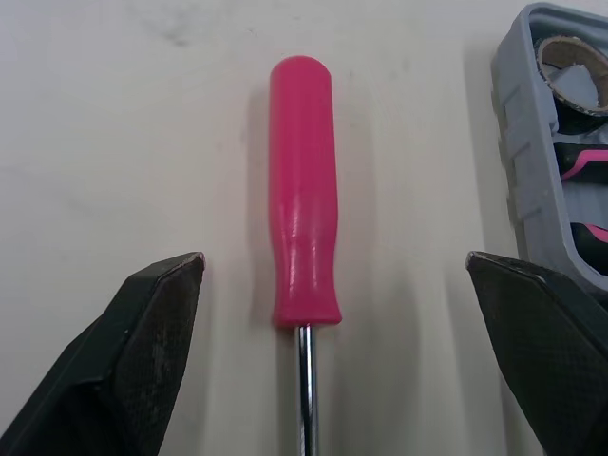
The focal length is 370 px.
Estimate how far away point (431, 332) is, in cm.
11.4
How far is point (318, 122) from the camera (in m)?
0.113
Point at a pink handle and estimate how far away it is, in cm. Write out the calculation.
Pixel: (302, 157)
Edges: (270, 192), (336, 190)
Apparent size = √((336 - 270)² + (192 - 190)²) = 66 px
True size ≈ 1.9 cm
Depth = focal length × true size / apparent size = 370 × 1.9 / 66 = 10.7 cm
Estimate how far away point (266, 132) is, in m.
0.127
